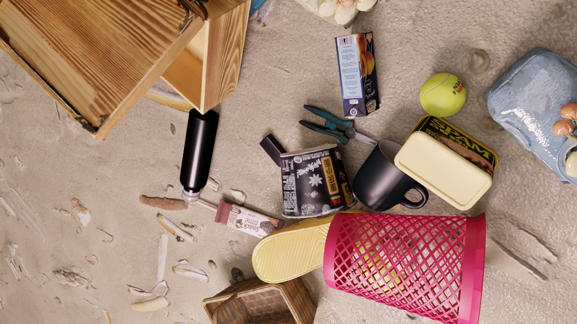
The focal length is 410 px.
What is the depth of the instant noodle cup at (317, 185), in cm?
73.8
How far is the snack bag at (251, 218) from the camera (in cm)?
90.3
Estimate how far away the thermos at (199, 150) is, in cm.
89.9
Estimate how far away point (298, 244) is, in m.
0.778
